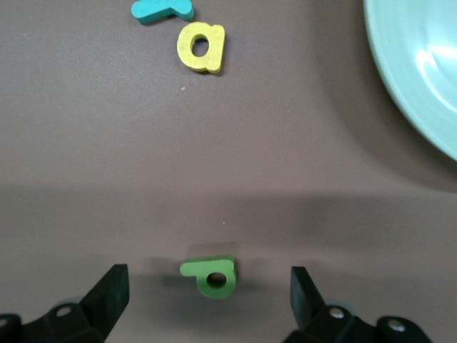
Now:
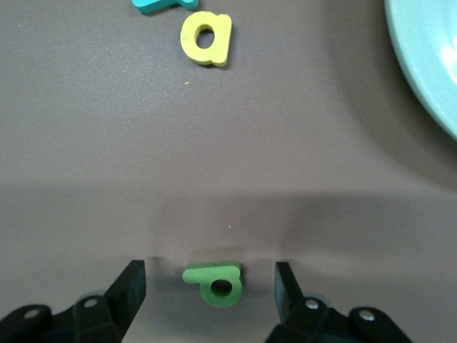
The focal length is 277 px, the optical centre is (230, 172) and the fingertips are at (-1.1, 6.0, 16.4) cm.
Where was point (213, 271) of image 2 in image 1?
[208, 264]
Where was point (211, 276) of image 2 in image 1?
[207, 269]
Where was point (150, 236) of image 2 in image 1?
[148, 233]
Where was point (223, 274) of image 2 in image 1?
[218, 267]
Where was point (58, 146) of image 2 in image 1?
[61, 148]
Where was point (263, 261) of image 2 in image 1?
[257, 256]
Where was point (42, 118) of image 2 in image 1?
[46, 122]
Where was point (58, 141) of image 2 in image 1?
[61, 143]
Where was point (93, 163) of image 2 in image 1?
[95, 164]
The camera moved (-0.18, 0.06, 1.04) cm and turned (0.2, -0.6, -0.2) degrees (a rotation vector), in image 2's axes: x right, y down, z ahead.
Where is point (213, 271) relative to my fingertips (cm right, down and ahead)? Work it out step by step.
In image 1: (208, 264)
Lens distortion: small
Without the rotation = (208, 264) rotated by (-0.2, 0.6, 0.2) degrees = (211, 265)
Shift in y = 265 - 271 = -6 px, too small to triangulate
Depth by eye ≈ 15.2 cm
Right of the camera = (x - centre x) * depth / focal length = (213 - 230) * 15.2 / 277 = -0.9 cm
Down from the camera = (y - centre y) * depth / focal length = (271 - 172) * 15.2 / 277 = 5.4 cm
Offset = (right, down, depth) - fingertips = (-0.9, 5.4, 15.2) - (-1.1, 6.0, 16.4) = (0.2, -0.6, -1.2) cm
If I closed now, would that point be between the fingertips? yes
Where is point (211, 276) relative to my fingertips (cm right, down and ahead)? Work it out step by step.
In image 1: (207, 269)
Lens distortion: small
Without the rotation = (207, 269) rotated by (-0.2, 0.6, 0.2) degrees = (210, 270)
Shift in y = 270 - 276 = -6 px, too small to triangulate
Depth by eye ≈ 15.1 cm
Right of the camera = (x - centre x) * depth / focal length = (211 - 230) * 15.1 / 277 = -1.0 cm
Down from the camera = (y - centre y) * depth / focal length = (276 - 172) * 15.1 / 277 = 5.7 cm
Offset = (right, down, depth) - fingertips = (-1.0, 5.7, 15.1) - (-1.1, 6.0, 16.4) = (0.1, -0.3, -1.3) cm
If I closed now, would that point be between the fingertips? yes
